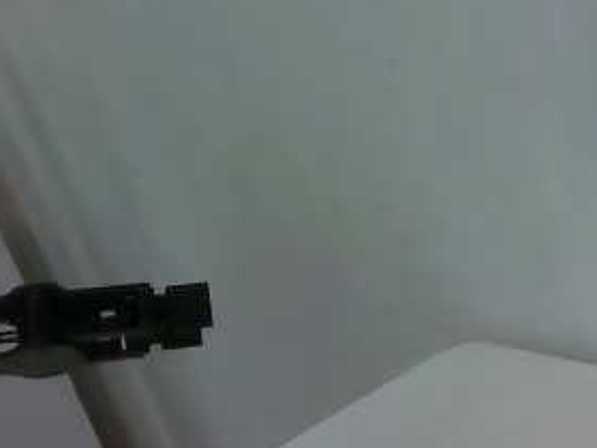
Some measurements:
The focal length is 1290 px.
Pixel [458, 155] sits 73.0 cm from the camera.
The direct distance between pixel [108, 50] and pixel [482, 380] works out to 50.8 cm.
Between pixel [108, 50] and pixel [482, 380], the nearer to the camera turns out to be pixel [482, 380].
Between pixel [210, 243] and pixel [259, 123], the one that comes first in depth is pixel [259, 123].
Comparing pixel [35, 438] and pixel [589, 389], the more distant object is pixel [35, 438].
